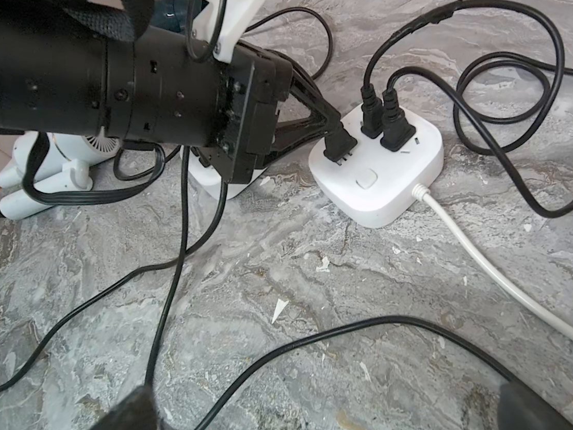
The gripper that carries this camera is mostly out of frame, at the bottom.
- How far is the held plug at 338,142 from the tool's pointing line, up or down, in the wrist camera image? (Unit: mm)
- 5 millimeters up
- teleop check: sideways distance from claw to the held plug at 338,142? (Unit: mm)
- 5 millimeters right
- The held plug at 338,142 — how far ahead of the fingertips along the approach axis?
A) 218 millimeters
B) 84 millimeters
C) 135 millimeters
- A) 218 millimeters
